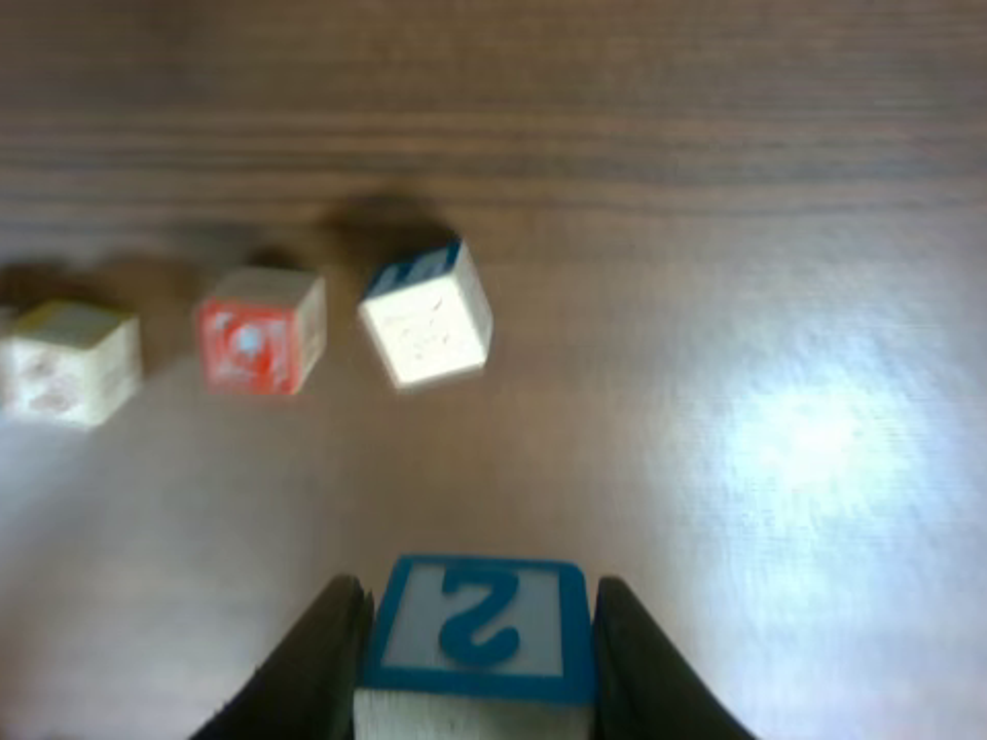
is the pale block @ x=426, y=315 thinner than 2 centimetres across
No.
